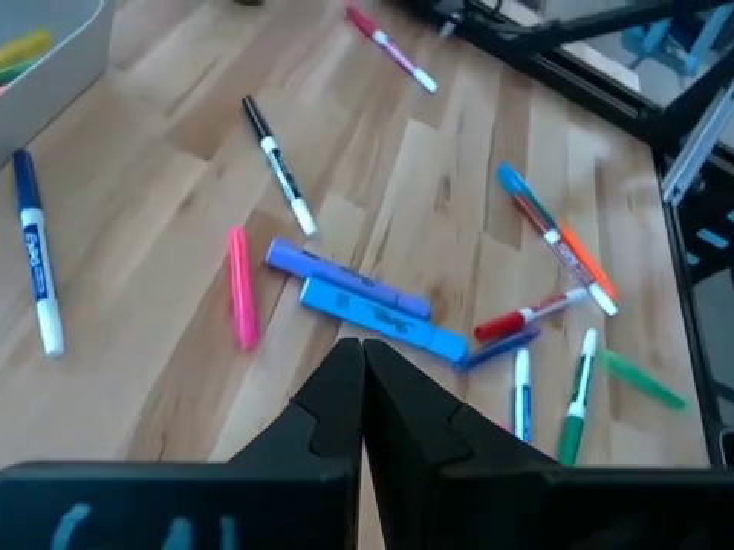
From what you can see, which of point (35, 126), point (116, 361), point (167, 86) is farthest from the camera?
point (167, 86)

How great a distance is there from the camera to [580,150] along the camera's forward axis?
1.945 feet

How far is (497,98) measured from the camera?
1.897ft

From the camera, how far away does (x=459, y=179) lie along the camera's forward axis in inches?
18.40

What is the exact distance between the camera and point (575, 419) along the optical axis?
362 mm

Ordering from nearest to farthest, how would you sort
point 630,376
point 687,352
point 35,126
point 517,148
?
point 35,126 → point 630,376 → point 687,352 → point 517,148

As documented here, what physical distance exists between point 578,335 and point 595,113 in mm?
370

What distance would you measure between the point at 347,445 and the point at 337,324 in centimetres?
26.7

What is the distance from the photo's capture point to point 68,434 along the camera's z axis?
22.9 cm

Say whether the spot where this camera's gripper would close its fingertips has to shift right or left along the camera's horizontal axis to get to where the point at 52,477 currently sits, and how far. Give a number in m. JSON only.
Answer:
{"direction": "left", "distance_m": 0.022}

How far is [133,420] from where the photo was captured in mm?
245

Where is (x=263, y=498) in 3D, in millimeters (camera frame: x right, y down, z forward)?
(-7, 16, 34)

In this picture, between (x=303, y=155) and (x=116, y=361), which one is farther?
(x=303, y=155)

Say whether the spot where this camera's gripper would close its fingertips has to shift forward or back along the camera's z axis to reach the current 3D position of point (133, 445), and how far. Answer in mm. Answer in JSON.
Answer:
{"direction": "forward", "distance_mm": 130}

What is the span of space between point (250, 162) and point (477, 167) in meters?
0.230

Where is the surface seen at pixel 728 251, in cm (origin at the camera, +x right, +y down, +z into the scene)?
(52.0, -3.4, 75.8)

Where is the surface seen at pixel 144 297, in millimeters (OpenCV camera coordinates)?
(-131, 13, 282)

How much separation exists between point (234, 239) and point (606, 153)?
48.7cm

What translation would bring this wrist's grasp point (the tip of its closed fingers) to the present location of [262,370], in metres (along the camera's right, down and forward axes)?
(-0.063, 0.037, 0.179)

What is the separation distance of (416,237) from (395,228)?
19 millimetres

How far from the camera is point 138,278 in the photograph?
0.285 meters

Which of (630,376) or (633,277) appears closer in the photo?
(630,376)

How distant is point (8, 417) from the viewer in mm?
221

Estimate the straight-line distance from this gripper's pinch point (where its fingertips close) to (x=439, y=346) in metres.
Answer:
0.239

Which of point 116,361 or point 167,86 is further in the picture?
point 167,86

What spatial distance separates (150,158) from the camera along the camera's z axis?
0.334m

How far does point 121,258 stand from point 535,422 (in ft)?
0.976
